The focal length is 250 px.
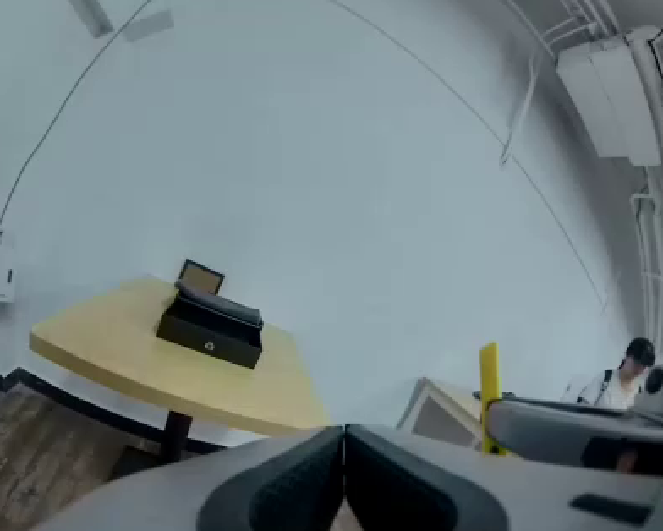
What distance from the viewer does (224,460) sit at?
6.6 cm

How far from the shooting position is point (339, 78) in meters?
0.975

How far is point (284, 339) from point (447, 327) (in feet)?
2.881

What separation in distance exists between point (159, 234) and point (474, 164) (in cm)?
149.0

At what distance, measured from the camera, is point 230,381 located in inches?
18.16

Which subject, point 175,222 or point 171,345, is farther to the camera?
point 175,222

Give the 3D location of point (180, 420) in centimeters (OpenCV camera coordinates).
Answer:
(-43.7, 43.0, 58.7)

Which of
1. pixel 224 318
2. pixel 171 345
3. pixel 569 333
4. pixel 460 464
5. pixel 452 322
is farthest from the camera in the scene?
pixel 569 333

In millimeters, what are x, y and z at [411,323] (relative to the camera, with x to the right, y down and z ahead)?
(392, 281, 1185)

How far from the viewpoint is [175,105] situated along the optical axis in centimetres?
79.9

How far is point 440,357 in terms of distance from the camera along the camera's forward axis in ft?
4.166

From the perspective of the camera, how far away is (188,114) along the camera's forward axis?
2.687ft

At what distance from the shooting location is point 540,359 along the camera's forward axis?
1649 millimetres

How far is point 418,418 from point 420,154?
1.336 m

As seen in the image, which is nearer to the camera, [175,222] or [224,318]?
[224,318]

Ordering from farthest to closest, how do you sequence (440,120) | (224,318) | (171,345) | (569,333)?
(569,333) > (440,120) > (224,318) > (171,345)

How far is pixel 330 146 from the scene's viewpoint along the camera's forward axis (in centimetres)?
99.2

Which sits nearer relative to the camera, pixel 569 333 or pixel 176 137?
pixel 176 137

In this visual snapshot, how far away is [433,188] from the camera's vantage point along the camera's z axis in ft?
3.801

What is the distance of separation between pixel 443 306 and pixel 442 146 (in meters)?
0.811

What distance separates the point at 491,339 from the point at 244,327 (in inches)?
57.97

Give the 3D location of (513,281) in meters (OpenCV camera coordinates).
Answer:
(1.151, 0.079, 1.410)

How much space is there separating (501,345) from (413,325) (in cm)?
79.8
